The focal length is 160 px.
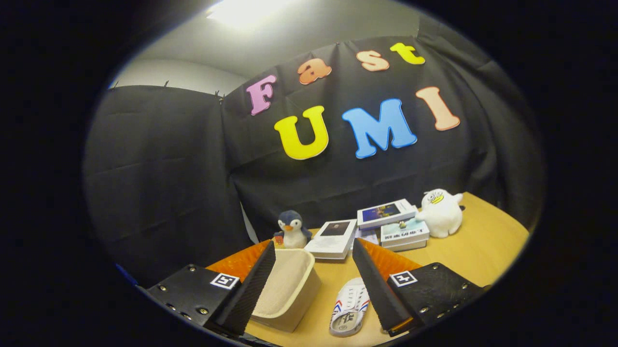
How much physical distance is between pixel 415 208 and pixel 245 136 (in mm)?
1181

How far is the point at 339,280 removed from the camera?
0.398m

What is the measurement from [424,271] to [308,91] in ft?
3.592

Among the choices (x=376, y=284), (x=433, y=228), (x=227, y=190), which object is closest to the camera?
(x=376, y=284)

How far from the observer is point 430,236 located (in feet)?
1.399

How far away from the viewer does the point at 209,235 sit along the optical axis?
2.579 ft

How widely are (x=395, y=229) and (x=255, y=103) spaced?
1.249m

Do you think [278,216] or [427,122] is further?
[278,216]

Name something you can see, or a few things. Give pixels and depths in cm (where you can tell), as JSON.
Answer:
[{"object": "table", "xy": [487, 246]}, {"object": "leaning book", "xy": [385, 213], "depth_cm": 60.3}, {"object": "white plush", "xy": [441, 212], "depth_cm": 39.7}]

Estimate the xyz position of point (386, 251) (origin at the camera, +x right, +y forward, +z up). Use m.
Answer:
(0.060, 0.109, -0.069)

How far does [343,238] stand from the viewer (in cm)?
56.6

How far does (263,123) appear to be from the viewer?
1.011 metres

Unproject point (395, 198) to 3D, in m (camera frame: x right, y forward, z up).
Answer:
(0.471, 0.817, -0.126)

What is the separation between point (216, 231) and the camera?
0.839 metres

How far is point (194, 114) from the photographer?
0.839 meters

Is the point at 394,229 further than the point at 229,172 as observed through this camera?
No

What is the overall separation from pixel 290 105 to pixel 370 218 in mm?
900

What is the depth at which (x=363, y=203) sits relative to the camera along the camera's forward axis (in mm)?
887
